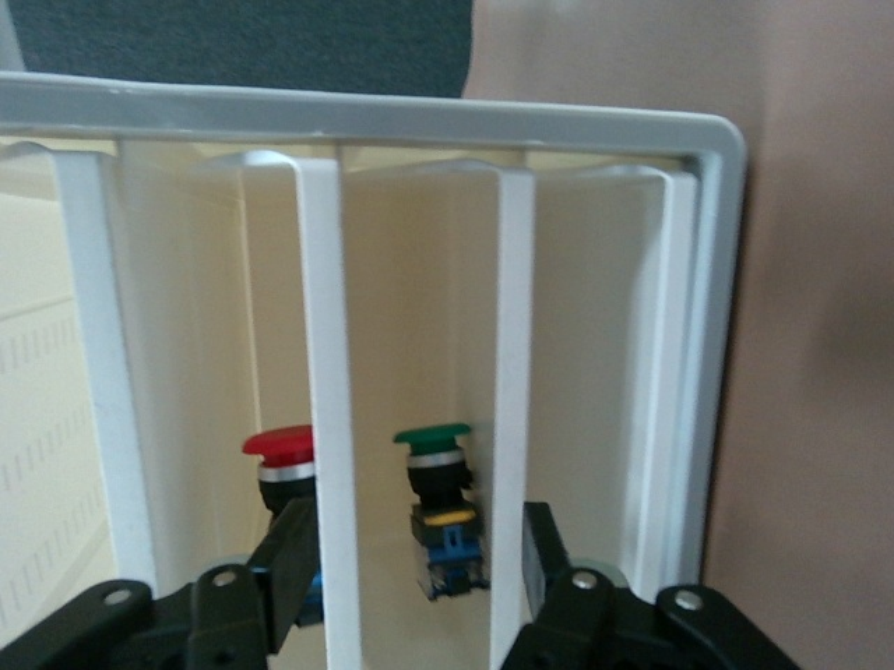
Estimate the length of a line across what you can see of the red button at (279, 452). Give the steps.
True size ≈ 1.8 cm
Edges: (275, 428), (282, 466)
Size in pixels = √((282 − 275)² + (466 − 428)²) = 39 px
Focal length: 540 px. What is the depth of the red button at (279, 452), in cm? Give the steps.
Depth = focal length × true size / size in pixels = 540 × 1.8 / 39 = 24.9 cm
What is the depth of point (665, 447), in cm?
22.8
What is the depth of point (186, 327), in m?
0.220
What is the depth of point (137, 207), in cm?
17.4
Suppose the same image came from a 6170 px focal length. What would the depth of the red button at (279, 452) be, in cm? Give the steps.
Depth = focal length × true size / size in pixels = 6170 × 1.8 / 39 = 284.8 cm
